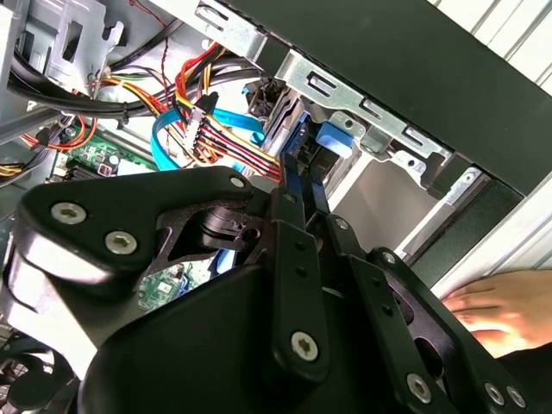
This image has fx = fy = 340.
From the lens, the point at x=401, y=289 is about 110 mm away.
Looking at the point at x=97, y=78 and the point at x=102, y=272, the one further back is the point at x=97, y=78.
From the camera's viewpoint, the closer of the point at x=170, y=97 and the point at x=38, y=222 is the point at x=38, y=222.
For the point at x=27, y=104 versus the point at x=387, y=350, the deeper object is the point at x=27, y=104.
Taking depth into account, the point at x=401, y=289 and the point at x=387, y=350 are 41 mm apart.
